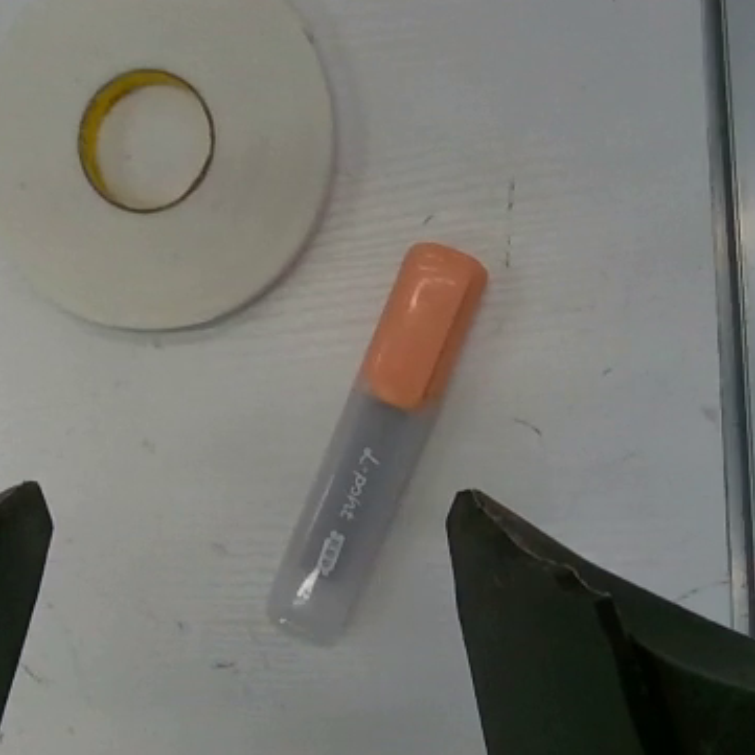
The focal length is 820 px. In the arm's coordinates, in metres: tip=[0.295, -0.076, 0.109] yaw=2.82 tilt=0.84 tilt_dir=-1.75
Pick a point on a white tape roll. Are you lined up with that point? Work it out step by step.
White tape roll: pixel (176, 21)
Where the gripper would land, going straight down: (312, 454)
Error right in the image ≈ -0.040 m
Error up in the image ≈ 0.125 m
Image right, in the arm's axes = (cos(yaw), sin(yaw)) = (cos(2.82), sin(2.82)) = (-0.949, 0.316)
Image up, in the arm's axes = (-sin(yaw), cos(yaw)) = (-0.316, -0.949)
Move = error right × image right + error up × image up = -0.040 × (-0.949, 0.316) + 0.125 × (-0.316, -0.949) = (-0.002, -0.131) m
New position = tip + move = (0.295, -0.076) + (-0.002, -0.131) = (0.293, -0.207) m
Length of the move = √((-0.002)² + (-0.131)²) = 0.131 m
Lined up (within 0.02 m)? 0.131 ≥ 0.02, so no
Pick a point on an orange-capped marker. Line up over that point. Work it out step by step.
Orange-capped marker: pixel (413, 352)
Where the gripper would land, going straight down: (312, 454)
Error right in the image ≈ 0.029 m
Error up in the image ≈ 0.030 m
Image right, in the arm's axes = (cos(yaw), sin(yaw)) = (cos(2.82), sin(2.82)) = (-0.949, 0.316)
Image up, in the arm's axes = (-sin(yaw), cos(yaw)) = (-0.316, -0.949)
Move = error right × image right + error up × image up = 0.029 × (-0.949, 0.316) + 0.030 × (-0.316, -0.949) = (-0.037, -0.019) m
New position = tip + move = (0.295, -0.076) + (-0.037, -0.019) = (0.258, -0.095) m
Length of the move = √((-0.037)² + (-0.019)²) = 0.042 m
Lined up to begin with (within 0.02 m)? 0.042 ≥ 0.02, so no
